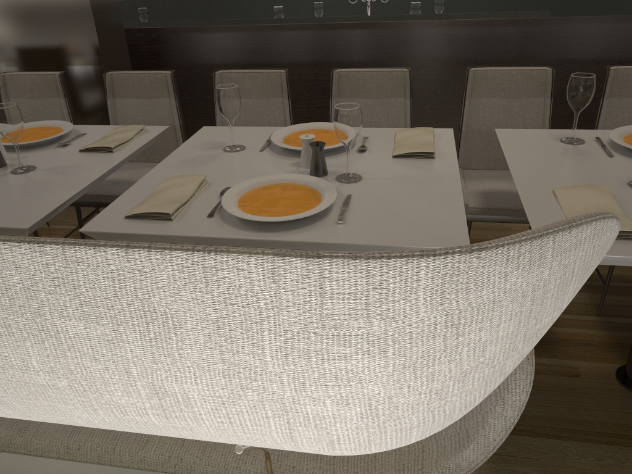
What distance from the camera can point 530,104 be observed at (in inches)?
93.3

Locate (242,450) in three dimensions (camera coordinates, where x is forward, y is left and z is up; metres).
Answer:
(0.86, 0.11, -0.37)

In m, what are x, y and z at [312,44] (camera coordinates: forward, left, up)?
(3.47, 0.02, 1.07)

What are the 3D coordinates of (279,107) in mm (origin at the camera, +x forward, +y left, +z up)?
(2579, 170, 505)

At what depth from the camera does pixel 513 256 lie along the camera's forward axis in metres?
0.63

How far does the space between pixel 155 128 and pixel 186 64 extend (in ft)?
5.09

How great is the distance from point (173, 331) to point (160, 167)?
1.26m

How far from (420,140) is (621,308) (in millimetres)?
1161

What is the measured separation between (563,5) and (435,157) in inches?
163

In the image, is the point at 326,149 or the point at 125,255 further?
the point at 326,149

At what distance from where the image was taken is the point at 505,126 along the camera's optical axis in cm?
241

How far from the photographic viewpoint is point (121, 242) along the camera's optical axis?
0.67 meters

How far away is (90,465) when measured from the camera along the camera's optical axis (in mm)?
1661

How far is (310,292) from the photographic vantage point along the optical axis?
2.07 feet

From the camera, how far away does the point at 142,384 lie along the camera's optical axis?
0.75 meters

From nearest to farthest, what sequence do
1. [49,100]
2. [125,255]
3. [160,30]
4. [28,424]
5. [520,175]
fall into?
[125,255]
[28,424]
[520,175]
[49,100]
[160,30]

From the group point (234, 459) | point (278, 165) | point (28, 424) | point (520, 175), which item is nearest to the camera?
point (234, 459)

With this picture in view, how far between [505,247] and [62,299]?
1.81ft

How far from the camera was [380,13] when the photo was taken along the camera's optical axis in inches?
211

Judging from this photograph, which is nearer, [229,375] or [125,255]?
[125,255]

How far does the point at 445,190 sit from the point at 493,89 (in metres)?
1.00

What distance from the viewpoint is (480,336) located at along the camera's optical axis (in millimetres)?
672

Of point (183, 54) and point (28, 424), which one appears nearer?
point (28, 424)
